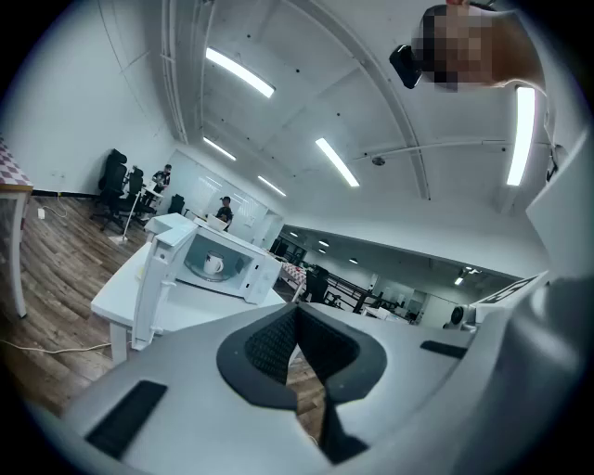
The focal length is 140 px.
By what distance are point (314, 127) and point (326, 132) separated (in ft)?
0.983

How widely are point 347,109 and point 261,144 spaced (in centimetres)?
316.9

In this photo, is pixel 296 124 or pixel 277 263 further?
pixel 296 124

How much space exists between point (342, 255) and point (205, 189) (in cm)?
581.1

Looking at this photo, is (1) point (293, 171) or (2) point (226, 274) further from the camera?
(1) point (293, 171)

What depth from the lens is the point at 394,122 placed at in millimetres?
1504

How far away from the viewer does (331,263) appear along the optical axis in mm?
5612

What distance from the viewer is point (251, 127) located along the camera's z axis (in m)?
3.475

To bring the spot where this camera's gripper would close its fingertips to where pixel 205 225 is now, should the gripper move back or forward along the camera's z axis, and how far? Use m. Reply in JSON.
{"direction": "forward", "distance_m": 0.413}

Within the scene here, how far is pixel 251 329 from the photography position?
6.4 centimetres

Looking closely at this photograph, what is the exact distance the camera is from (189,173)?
419.0cm

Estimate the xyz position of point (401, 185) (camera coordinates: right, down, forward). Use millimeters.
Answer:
(2456, -1214, 2762)

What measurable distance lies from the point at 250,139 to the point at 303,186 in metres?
2.676

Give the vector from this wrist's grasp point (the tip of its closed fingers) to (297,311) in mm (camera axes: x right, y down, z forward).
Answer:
(-8, 3, -12)

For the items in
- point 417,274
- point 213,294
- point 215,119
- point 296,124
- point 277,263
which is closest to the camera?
point 213,294

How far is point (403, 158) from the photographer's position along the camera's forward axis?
2.132m

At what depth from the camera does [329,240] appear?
5.448 metres

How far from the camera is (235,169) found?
202.60 inches

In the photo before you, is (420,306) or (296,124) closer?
(296,124)

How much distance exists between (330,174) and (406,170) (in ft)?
6.994

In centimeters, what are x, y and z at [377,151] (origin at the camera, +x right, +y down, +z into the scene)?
(165.7, -176.2, 242.1)

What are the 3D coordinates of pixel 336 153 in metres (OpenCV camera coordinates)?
(0.627, -1.336, 2.022)

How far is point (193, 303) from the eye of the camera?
39.7 centimetres

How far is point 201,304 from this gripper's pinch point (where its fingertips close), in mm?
508

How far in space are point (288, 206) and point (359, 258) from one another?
3.759 metres

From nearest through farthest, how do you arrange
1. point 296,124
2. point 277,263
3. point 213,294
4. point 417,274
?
point 213,294 < point 277,263 < point 296,124 < point 417,274

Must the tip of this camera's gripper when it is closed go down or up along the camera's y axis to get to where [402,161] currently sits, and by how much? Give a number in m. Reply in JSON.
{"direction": "up", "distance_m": 1.545}
